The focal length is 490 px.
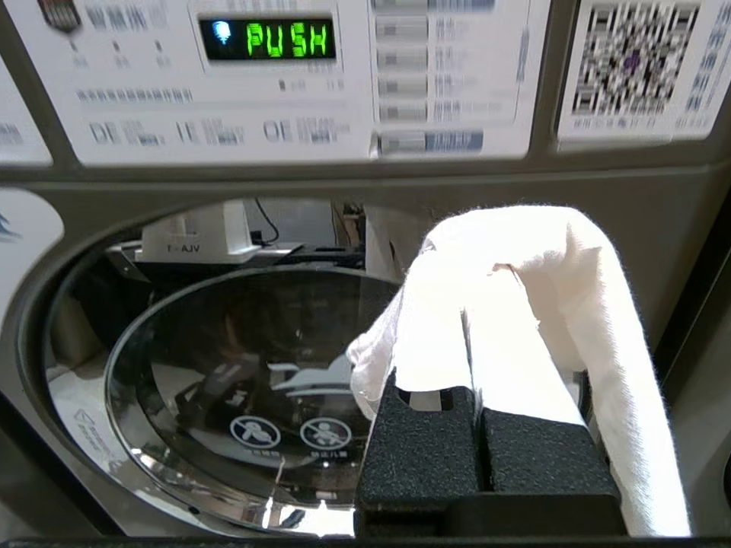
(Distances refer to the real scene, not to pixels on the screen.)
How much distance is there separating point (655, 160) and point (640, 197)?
0.095 ft

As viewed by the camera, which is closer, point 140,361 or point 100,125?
point 100,125

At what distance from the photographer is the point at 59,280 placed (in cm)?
40.7

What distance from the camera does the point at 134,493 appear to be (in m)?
0.605

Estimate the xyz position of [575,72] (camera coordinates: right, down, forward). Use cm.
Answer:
(12.1, -11.6, 27.6)

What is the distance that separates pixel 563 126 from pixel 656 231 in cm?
12.5

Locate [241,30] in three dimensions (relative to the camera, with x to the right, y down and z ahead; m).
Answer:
(-0.063, -0.127, 0.267)

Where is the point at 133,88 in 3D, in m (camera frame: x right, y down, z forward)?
(-0.128, -0.104, 0.293)

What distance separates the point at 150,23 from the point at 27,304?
26.8cm

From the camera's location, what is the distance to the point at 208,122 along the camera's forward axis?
30.1 centimetres

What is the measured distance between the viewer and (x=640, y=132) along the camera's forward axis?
0.299 meters

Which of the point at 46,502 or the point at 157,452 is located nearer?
the point at 157,452

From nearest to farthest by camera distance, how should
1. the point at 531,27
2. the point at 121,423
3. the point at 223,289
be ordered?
1. the point at 531,27
2. the point at 223,289
3. the point at 121,423

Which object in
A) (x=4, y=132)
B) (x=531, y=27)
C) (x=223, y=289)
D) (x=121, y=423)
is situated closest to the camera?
(x=531, y=27)

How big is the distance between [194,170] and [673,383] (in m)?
0.500

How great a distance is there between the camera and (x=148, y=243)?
37.7 centimetres

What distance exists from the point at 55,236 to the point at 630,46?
39.1cm

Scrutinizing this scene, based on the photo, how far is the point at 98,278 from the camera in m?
0.406

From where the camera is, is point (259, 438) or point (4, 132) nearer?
point (4, 132)

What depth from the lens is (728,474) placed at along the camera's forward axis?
517mm

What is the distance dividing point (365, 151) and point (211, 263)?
6.24 inches

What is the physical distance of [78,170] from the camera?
1.088ft

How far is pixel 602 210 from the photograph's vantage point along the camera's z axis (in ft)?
1.106
